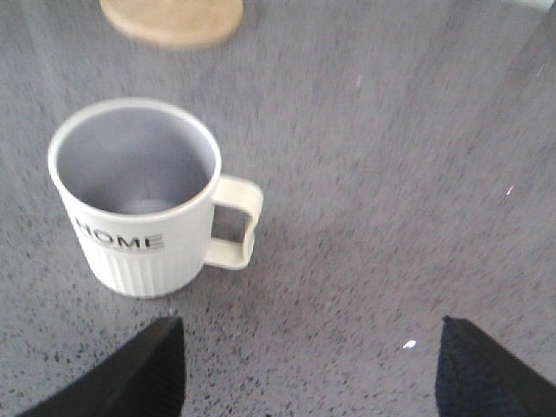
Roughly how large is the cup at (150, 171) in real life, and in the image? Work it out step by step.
True span ≈ 11.6 cm
Edge pixels: (119, 98), (195, 275)
Span in the image = √((195 - 119)² + (275 - 98)²) = 193 px
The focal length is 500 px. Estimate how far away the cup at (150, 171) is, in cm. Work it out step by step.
Distance = focal length × true span / span in the image = 500 × 11.6 / 193 = 30.1 cm
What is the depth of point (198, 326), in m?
0.321
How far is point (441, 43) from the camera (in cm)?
55.5
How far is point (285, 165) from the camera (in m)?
0.410
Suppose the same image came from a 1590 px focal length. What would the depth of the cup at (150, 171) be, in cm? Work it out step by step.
Distance = focal length × true span / span in the image = 1590 × 11.6 / 193 = 95.6 cm
